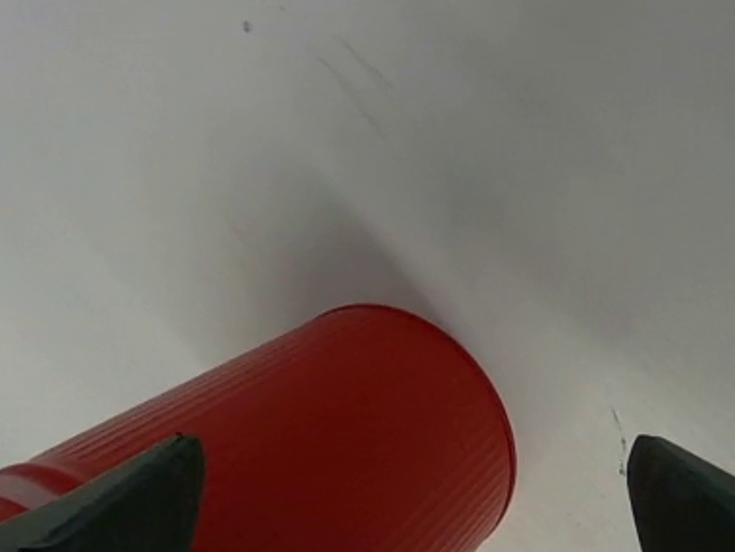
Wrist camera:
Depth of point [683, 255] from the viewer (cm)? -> 20.4 centimeters
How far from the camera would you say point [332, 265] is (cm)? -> 27.5 centimeters
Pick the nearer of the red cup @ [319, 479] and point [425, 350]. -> the red cup @ [319, 479]
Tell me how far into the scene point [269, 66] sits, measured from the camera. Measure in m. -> 0.269 meters
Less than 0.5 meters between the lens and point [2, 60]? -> yes
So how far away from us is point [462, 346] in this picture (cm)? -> 25.3 centimeters
